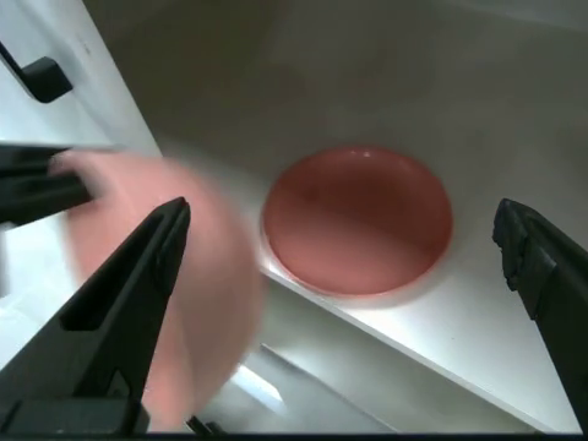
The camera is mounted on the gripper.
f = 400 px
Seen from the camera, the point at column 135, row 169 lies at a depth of 19.7 centimeters.
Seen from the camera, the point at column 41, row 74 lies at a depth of 24.9 centimeters.
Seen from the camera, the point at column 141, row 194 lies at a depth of 19.0 centimeters.
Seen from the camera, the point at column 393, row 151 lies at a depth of 38.0 centimeters.
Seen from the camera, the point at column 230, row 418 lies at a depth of 66.7 centimeters.
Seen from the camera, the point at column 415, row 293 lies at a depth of 31.8 centimeters.
